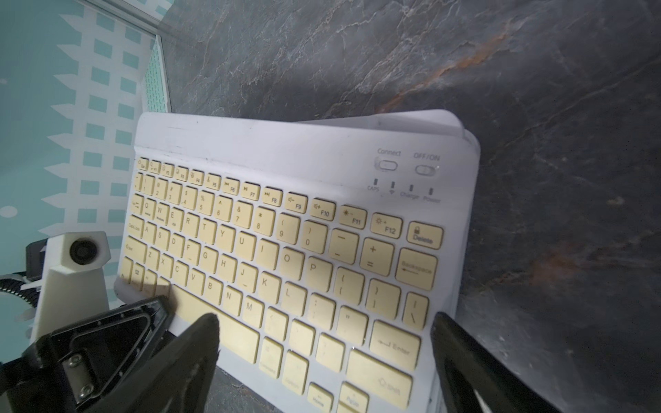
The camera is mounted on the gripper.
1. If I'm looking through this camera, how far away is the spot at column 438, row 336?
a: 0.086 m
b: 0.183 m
a
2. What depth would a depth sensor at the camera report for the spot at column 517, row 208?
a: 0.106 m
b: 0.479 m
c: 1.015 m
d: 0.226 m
a
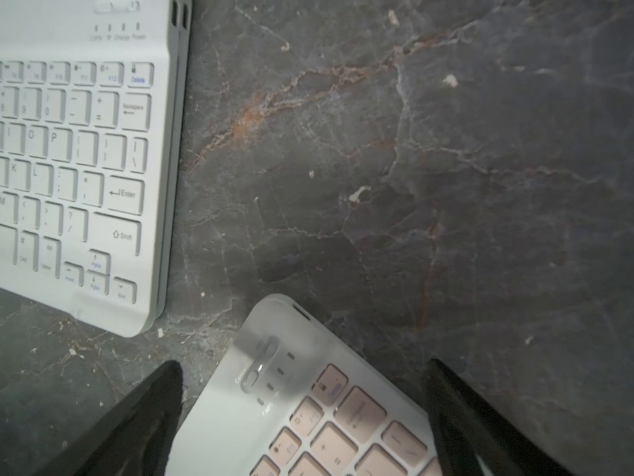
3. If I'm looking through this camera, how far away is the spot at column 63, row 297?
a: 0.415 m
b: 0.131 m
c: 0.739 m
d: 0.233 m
b
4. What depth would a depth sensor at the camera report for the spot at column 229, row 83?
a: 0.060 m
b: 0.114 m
b
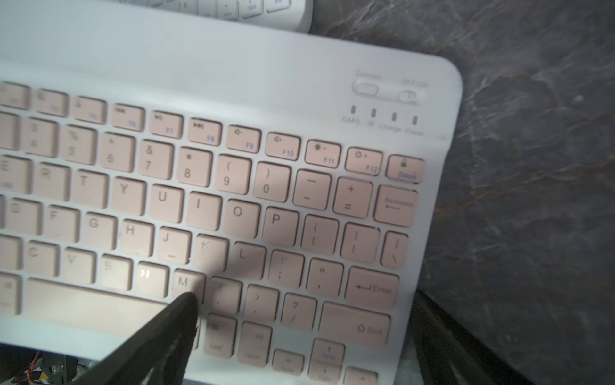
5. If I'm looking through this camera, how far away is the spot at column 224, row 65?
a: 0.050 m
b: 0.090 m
b
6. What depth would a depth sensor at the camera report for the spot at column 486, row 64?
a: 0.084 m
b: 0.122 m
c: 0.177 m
a
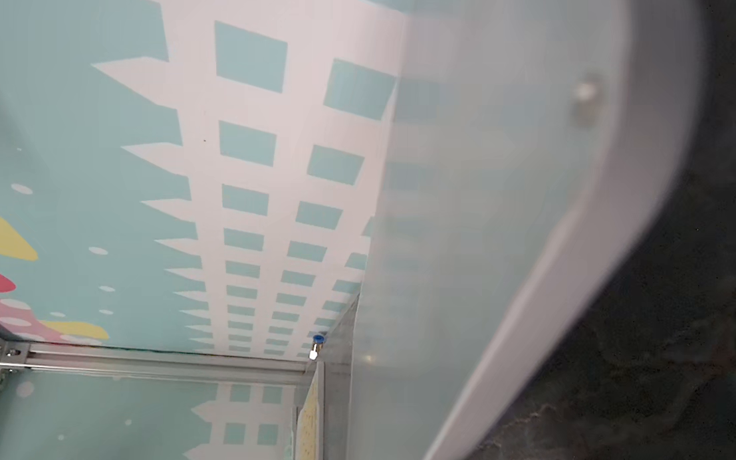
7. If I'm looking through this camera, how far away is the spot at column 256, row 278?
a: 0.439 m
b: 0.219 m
a
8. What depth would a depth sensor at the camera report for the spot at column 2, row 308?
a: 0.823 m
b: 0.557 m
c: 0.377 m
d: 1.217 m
b
